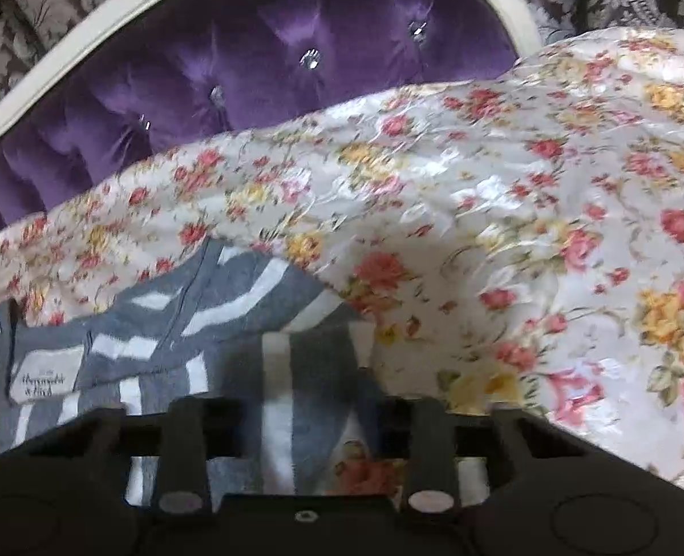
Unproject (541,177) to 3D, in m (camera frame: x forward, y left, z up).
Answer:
(0.221, -0.115, 0.057)

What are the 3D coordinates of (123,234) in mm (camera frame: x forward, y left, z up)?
(319, 180, 36)

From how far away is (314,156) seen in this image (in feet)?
0.989

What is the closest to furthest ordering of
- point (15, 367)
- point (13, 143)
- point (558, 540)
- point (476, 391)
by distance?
point (558, 540) → point (476, 391) → point (15, 367) → point (13, 143)

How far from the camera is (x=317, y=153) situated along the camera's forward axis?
0.301 m

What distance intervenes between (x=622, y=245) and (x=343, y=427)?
0.153 meters

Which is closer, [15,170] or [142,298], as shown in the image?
[142,298]

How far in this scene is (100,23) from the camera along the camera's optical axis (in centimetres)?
32.7

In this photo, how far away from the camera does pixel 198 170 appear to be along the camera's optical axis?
0.355 metres

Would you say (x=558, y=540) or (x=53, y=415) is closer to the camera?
(x=558, y=540)

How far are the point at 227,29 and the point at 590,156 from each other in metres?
0.308

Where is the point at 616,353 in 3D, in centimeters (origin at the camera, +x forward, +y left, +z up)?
(14.2, -11.0, -2.9)

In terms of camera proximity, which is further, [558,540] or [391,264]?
[391,264]

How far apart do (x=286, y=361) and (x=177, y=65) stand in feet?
1.032

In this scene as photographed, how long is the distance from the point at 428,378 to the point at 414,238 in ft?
0.264

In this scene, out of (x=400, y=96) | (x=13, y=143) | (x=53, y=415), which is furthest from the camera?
(x=13, y=143)

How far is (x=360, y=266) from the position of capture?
21.5 cm

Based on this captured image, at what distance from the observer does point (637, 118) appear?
230mm

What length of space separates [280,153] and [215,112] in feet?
0.337

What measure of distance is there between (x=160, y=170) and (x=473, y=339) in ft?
1.079

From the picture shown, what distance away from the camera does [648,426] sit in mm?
119

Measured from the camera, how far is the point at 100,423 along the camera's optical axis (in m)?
0.075

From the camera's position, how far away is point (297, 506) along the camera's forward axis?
5.7cm
